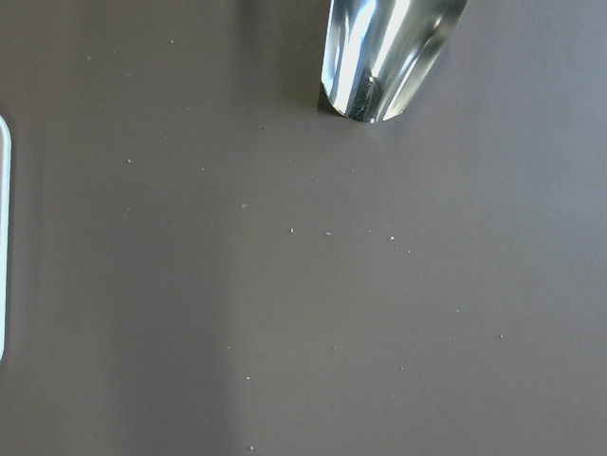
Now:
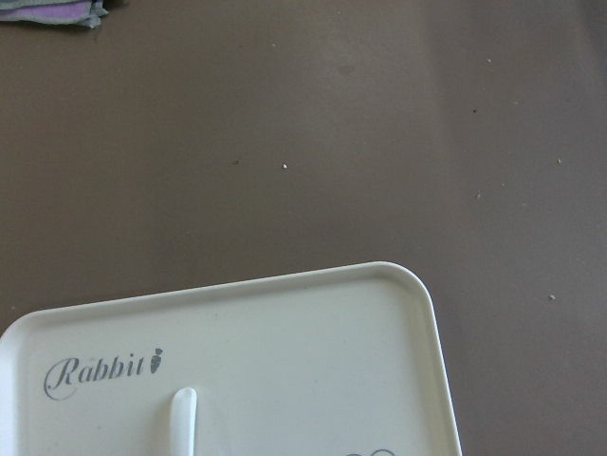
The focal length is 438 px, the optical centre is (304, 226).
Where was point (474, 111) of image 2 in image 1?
out of view
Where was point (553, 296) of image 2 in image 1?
[130, 161]
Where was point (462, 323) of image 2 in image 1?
[46, 169]
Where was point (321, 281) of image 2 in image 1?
out of view
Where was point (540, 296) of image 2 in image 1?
[120, 159]
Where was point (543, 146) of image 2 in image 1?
[163, 25]
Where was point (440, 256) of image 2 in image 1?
[41, 106]
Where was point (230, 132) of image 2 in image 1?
out of view
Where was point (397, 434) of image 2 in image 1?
out of view
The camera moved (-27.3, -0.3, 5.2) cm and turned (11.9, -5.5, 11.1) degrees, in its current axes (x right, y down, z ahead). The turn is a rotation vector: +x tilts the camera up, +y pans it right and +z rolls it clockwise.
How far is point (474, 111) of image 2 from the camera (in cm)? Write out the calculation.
Match in image 1: out of view, so can't triangulate
Depth ≈ 33.2 cm
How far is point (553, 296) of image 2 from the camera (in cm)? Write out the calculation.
Match in image 1: (130, 161)
Lens distortion: small
Without the rotation = (130, 161) rotated by (-11.9, 5.5, -11.1) degrees = (177, 282)
Disparity in x = 177 - 553 = -376 px
Pixels from centre = 177 - 304 = -127 px
Depth = (focal length × move right - pixels from centre × move ahead) / disparity = (438 × (-27.3) - (-127) × 5.2) / (-376) = (-11957.4 - (-660.4)) / (-376) = -11297 / (-376) = 30.0 cm
